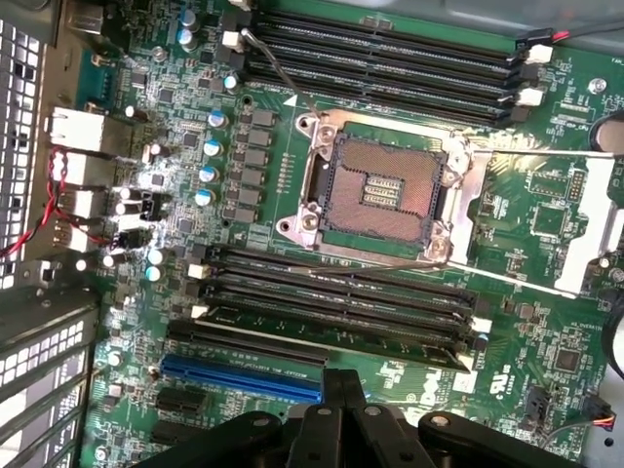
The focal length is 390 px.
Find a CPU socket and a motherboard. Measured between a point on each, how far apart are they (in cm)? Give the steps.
CPU socket: at (367, 189), depth ≈ 20.6 cm
Motherboard: at (443, 163), depth ≈ 20.0 cm
Offset across the image ≈ 4.1 cm
Depth offset = 20.6 - 20.0 = 0.6 cm
Distance = sqrt(offset across the image^2 + depth offset^2) = sqrt(4.1^2 + 0.6^2) = 4.1 cm
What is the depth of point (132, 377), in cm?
22.1
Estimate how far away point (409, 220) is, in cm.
20.5
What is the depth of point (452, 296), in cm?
20.5
